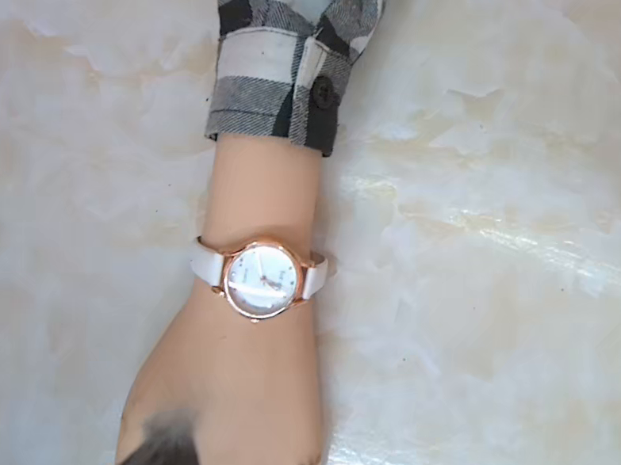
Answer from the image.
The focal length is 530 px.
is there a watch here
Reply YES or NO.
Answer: YES
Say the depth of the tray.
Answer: I can't spot any tray.
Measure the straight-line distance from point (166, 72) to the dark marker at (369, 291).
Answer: The camera can't see the dark marker from here.
